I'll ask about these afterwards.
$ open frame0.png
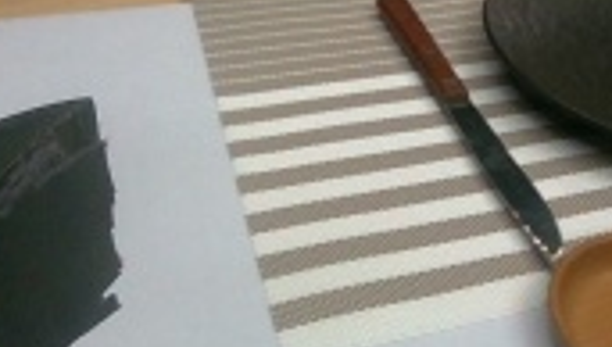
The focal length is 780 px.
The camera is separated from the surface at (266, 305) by 26.2cm.
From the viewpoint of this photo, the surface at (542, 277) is 26.3cm away.
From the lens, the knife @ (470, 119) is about 32.6cm away.
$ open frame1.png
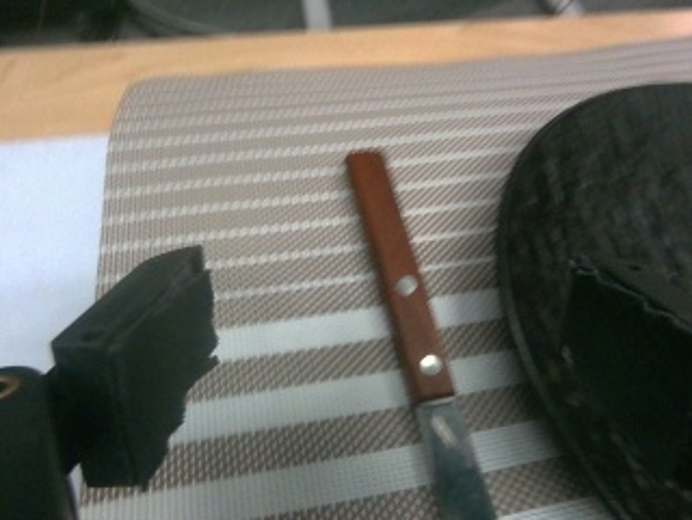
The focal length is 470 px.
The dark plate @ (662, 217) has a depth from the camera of 17.0cm.
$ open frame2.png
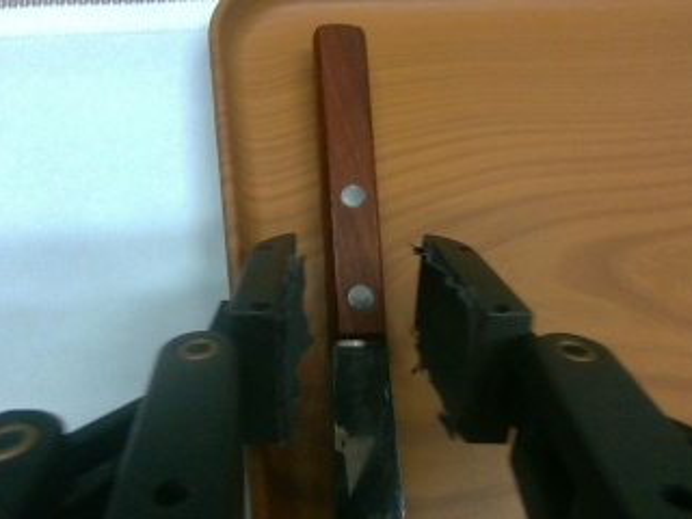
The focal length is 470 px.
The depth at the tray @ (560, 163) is 15.0cm.
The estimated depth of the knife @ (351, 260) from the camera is 11.5cm.
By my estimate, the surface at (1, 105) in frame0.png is 35.6cm from the camera.
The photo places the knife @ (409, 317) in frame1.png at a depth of 14.7cm.
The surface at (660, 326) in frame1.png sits 6.9cm from the camera.
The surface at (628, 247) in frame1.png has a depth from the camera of 16.2cm.
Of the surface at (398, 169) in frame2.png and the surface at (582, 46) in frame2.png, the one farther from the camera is the surface at (582, 46) in frame2.png.
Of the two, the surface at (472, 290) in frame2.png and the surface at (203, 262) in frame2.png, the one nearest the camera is the surface at (472, 290) in frame2.png.
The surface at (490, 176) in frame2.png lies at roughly 14.4cm from the camera.
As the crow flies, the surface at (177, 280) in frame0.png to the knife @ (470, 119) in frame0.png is 13.7cm.
